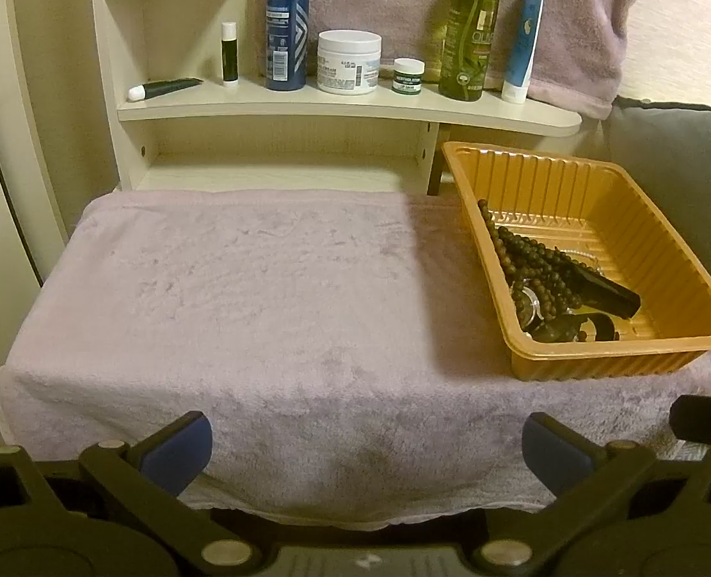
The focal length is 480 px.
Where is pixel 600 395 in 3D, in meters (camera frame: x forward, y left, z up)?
(0.315, -0.181, -0.078)

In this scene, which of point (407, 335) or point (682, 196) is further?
point (682, 196)

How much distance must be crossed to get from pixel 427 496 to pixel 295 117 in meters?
0.423

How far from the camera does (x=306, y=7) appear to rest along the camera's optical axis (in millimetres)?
395

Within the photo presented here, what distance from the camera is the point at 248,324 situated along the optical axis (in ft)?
1.109

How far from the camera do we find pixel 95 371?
295 mm

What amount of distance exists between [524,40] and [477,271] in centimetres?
25.5

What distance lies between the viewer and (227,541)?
0.203 ft

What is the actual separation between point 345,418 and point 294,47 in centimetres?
33.5

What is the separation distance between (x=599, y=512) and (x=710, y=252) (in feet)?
1.380

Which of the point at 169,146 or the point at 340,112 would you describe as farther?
the point at 169,146

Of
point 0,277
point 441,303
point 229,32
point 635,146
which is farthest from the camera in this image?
point 0,277

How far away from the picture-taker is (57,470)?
3.08 inches

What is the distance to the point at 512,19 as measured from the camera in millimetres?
430

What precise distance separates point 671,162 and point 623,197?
0.221 ft

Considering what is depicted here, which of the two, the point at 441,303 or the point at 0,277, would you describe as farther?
the point at 0,277

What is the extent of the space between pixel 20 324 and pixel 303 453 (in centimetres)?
49.9

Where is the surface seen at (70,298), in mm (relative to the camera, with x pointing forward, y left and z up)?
(343, 234, -6)

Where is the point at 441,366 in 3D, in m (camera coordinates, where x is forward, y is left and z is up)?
(0.320, -0.059, -0.053)

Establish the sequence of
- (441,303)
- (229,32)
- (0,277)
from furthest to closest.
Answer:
1. (0,277)
2. (229,32)
3. (441,303)

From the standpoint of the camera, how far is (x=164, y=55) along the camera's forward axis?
0.454 m

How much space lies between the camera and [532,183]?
0.456 metres

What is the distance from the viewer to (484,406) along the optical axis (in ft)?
1.019
